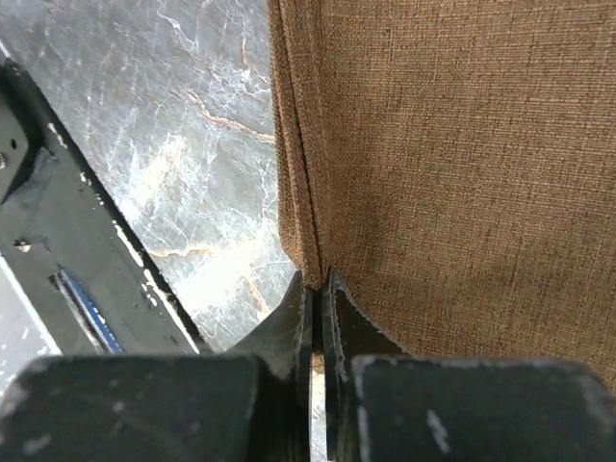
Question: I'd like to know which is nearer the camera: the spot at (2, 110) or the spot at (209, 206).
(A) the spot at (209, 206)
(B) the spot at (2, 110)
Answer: A

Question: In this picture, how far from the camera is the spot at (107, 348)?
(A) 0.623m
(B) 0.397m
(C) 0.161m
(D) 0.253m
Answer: D

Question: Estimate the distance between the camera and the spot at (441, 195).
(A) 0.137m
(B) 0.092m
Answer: A

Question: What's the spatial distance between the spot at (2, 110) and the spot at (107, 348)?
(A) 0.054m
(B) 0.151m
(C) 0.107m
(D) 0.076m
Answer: B

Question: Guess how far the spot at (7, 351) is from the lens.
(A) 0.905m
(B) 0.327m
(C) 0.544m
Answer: B

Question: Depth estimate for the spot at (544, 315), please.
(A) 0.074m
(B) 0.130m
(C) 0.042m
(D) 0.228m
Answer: B

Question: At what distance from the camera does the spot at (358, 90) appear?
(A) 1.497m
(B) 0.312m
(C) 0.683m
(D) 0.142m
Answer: D

